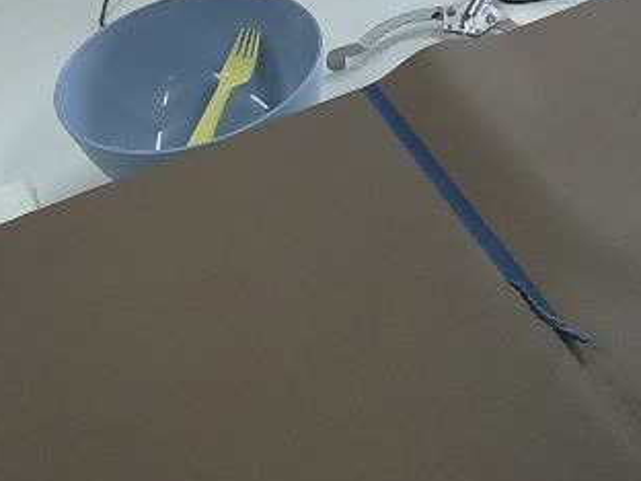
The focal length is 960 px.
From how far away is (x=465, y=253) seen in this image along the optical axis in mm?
501

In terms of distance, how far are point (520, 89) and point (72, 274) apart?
11.34 inches

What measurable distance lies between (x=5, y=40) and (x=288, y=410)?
63.5 centimetres

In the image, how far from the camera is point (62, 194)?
2.485 feet

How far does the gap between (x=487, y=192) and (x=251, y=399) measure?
17.8 cm

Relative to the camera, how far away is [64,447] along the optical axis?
0.458 meters

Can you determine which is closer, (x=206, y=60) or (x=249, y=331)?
(x=249, y=331)

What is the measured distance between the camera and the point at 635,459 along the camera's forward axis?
40.1 centimetres

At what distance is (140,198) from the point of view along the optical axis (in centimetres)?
57.7

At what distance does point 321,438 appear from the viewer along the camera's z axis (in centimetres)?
43.6

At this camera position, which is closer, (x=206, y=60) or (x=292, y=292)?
(x=292, y=292)

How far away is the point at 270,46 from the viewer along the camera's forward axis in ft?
2.434

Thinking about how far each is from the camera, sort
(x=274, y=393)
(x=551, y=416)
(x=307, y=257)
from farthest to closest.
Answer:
(x=307, y=257), (x=274, y=393), (x=551, y=416)

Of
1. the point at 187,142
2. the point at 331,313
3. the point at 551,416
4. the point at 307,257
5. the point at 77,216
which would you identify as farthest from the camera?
the point at 187,142

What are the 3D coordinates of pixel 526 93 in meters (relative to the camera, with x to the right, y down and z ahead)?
(0.125, -0.089, 0.584)

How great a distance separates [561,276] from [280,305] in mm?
144

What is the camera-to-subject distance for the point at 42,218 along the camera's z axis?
57.9 cm

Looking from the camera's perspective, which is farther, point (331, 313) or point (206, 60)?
point (206, 60)

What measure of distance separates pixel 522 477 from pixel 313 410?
4.01 inches

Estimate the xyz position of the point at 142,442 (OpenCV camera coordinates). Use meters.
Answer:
(-0.085, 0.097, 0.451)

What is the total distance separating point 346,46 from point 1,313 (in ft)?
1.364

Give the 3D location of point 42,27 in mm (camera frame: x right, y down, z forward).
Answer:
(-272, -208, 945)

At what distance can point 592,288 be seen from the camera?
47.0cm
